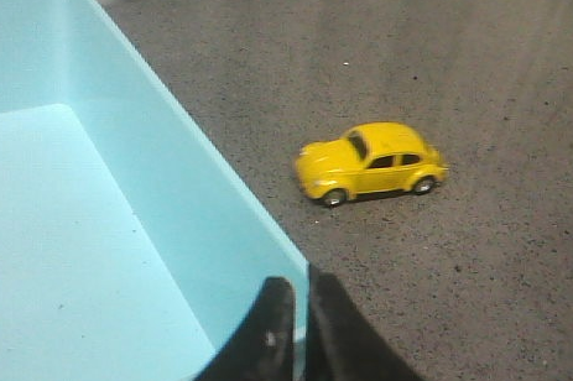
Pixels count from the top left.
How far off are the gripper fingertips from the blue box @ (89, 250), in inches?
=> about 9.6 in
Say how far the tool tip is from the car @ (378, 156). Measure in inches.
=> about 11.3 in
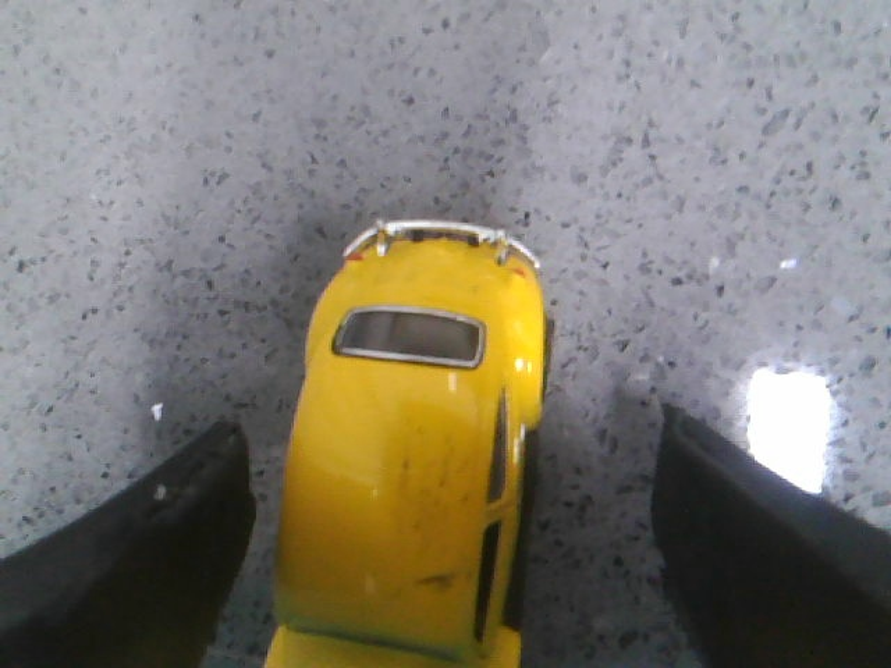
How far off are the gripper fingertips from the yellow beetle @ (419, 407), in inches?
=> about 0.8 in
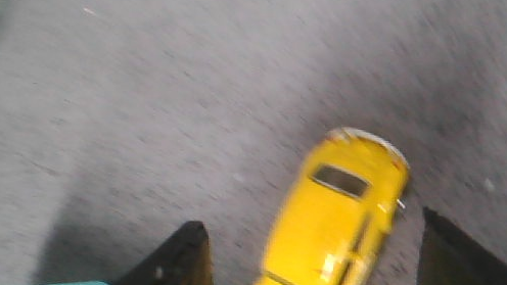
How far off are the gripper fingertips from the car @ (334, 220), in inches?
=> about 3.4 in
